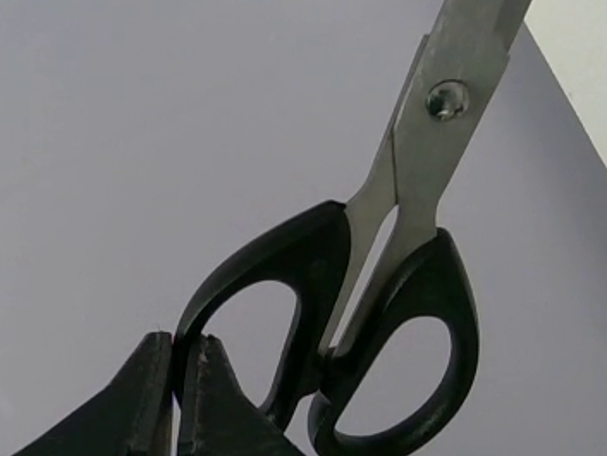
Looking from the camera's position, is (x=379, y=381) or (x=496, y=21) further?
(x=379, y=381)

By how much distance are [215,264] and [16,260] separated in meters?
0.13

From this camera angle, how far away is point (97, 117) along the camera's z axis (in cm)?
44.9

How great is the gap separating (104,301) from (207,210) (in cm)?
9.1

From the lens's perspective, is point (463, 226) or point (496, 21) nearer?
point (496, 21)

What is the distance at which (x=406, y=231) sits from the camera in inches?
5.37

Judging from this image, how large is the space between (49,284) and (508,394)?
0.30 m

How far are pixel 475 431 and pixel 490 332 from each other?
0.06 meters

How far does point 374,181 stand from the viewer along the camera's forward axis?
0.430 ft

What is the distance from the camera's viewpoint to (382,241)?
0.468 ft

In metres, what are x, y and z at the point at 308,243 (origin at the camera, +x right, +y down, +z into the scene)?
(0.001, 0.003, 0.134)

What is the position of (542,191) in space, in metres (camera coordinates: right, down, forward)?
(0.152, -0.022, 0.463)

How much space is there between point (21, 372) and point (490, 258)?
0.32m

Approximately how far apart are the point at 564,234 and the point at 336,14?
20.8 centimetres

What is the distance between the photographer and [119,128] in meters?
0.45

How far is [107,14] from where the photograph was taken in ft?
1.51

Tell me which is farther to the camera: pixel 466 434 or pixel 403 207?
pixel 466 434

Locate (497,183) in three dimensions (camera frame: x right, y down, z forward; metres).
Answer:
(0.124, -0.028, 0.462)

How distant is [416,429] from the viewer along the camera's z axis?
0.15 metres

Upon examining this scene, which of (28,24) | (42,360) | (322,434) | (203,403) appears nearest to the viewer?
(203,403)

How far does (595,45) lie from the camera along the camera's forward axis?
1.270ft

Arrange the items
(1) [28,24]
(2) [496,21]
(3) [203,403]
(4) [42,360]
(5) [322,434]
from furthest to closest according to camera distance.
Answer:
(1) [28,24] > (4) [42,360] > (5) [322,434] > (2) [496,21] > (3) [203,403]

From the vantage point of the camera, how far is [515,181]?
46.3cm
